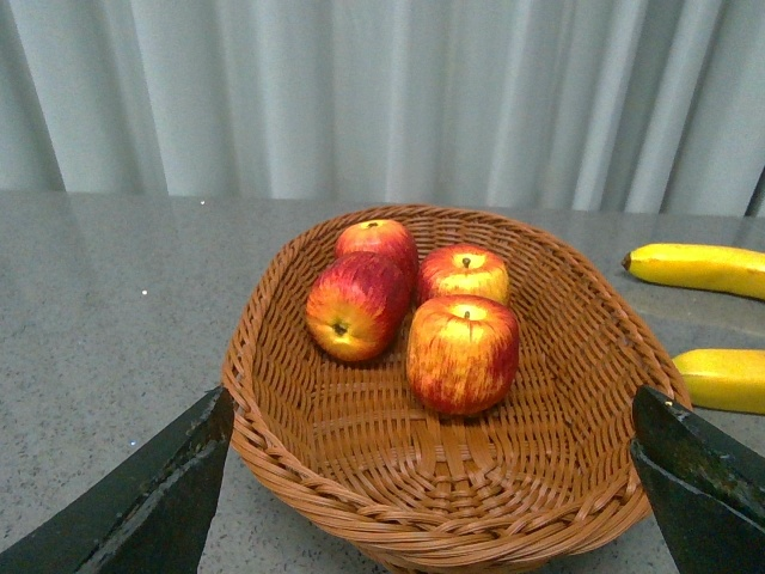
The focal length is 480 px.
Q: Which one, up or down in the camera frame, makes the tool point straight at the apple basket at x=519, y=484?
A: Down
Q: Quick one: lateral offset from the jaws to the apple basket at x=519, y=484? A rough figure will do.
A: 62 millimeters right
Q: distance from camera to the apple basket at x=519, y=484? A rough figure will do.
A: 245 millimeters
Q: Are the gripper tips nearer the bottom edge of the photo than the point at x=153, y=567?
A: No
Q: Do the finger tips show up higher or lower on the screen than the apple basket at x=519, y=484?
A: Higher
